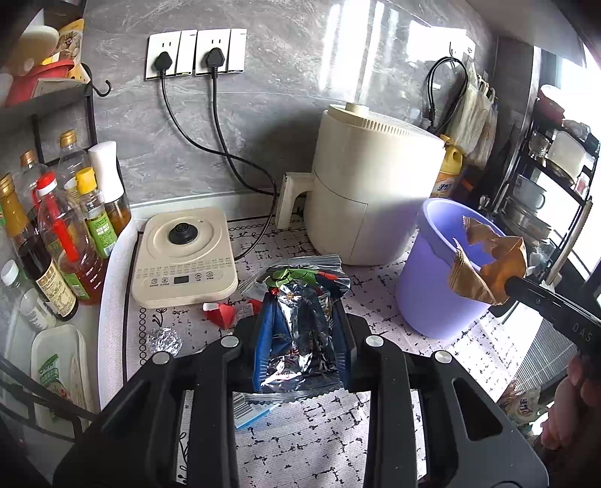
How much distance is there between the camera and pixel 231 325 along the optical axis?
11.48 inches

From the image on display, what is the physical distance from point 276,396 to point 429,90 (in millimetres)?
694

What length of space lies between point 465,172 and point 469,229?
2.235ft

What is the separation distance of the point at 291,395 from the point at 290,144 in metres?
0.458

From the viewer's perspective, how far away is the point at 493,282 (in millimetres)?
137

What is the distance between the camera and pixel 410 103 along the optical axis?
0.475 metres

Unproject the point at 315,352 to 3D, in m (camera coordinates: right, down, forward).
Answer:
(0.008, 0.055, 0.105)

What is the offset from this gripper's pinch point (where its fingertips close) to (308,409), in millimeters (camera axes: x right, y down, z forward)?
(11, 164, 89)

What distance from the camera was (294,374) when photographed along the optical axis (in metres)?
0.098

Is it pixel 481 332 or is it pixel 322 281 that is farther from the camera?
pixel 481 332

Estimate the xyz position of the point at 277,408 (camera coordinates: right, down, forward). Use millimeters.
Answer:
(-26, 195, 216)

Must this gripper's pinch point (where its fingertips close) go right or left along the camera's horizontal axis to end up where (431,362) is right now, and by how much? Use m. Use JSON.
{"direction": "right", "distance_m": 0.046}

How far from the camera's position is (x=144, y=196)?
39.8cm

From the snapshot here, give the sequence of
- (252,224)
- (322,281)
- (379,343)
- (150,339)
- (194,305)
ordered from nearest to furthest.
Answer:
1. (379,343)
2. (322,281)
3. (150,339)
4. (194,305)
5. (252,224)

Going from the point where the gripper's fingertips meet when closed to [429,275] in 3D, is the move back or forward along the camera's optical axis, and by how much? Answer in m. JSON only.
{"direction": "forward", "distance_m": 0.136}

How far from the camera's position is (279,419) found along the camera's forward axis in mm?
205

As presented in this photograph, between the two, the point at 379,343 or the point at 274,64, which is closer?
the point at 379,343

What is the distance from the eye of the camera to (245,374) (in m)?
0.068

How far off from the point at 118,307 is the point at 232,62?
0.442 metres

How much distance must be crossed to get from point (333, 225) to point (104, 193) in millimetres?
404

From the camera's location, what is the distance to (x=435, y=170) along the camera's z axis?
316 mm

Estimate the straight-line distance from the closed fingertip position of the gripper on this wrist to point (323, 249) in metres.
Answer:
0.281

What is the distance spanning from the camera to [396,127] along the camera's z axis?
0.864ft

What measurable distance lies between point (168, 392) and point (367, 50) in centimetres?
58.4

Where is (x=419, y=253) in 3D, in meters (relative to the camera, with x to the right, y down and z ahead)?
(0.164, 0.017, 0.288)

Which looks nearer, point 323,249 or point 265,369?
point 265,369

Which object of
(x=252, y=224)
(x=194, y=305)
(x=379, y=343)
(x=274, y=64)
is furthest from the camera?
(x=252, y=224)
